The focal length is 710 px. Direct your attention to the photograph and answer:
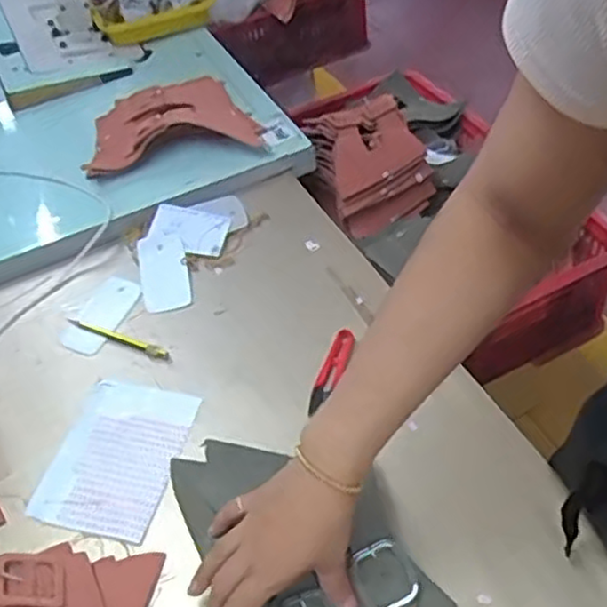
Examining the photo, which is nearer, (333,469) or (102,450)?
(333,469)

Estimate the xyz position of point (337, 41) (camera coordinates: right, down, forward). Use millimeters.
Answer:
(81, -626, 1692)

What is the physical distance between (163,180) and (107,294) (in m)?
0.165

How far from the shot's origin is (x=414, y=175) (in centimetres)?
101.2

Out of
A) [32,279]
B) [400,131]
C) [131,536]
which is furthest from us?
[400,131]

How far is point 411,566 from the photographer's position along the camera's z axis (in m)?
0.527

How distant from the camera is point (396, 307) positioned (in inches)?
18.20

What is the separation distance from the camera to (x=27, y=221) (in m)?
1.016

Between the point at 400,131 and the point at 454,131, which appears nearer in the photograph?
the point at 400,131

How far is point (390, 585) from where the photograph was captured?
52.2 cm

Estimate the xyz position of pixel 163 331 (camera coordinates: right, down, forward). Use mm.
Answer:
(-146, 30, 744)

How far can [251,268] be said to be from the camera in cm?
79.2

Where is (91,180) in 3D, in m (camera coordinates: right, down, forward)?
(-0.262, -0.152, 0.876)

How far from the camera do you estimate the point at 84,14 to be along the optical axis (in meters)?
1.091

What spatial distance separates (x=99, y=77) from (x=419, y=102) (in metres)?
0.550

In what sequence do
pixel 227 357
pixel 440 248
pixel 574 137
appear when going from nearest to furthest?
pixel 574 137 → pixel 440 248 → pixel 227 357

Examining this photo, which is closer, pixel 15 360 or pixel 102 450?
pixel 102 450

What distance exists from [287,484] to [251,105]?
61.8 cm

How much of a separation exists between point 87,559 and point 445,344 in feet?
1.116

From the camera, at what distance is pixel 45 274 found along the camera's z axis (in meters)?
0.808

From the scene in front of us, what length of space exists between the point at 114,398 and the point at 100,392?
16 mm

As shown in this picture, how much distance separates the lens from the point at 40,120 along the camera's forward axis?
1.020m

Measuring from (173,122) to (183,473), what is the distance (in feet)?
1.509
